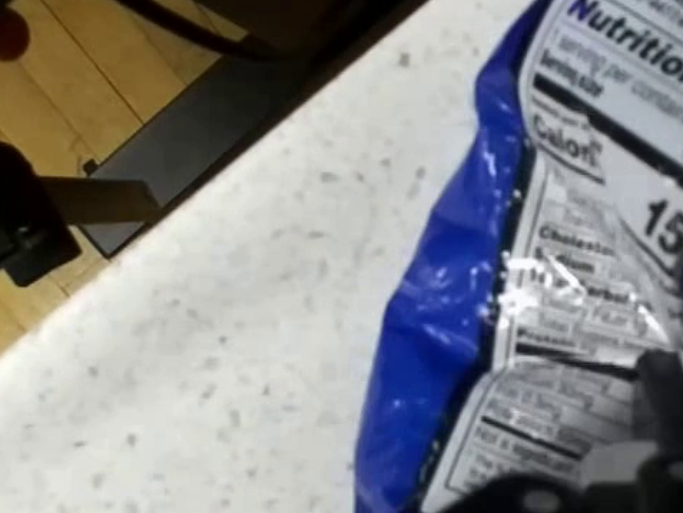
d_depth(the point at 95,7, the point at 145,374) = 90.8 centimeters
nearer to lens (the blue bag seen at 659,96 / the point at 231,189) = The blue bag seen at 659,96
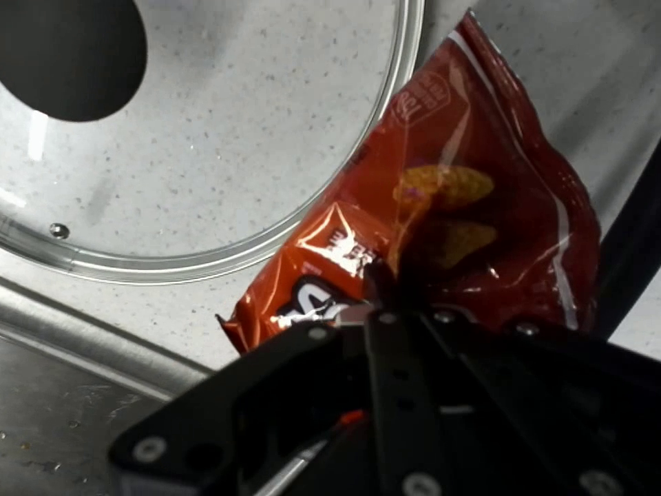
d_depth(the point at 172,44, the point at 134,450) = 15.0 centimeters
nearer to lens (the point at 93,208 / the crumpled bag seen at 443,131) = The crumpled bag seen at 443,131
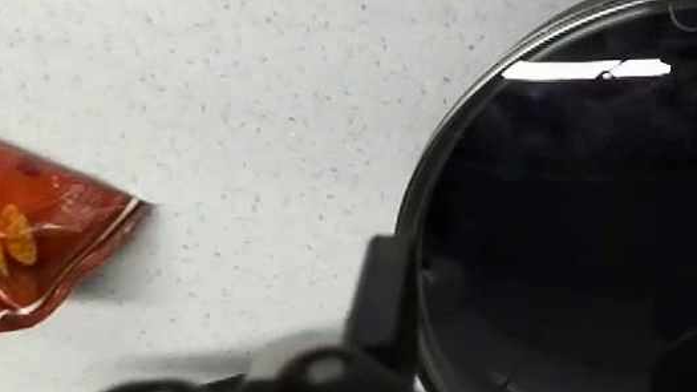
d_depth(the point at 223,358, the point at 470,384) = 9.0 centimeters
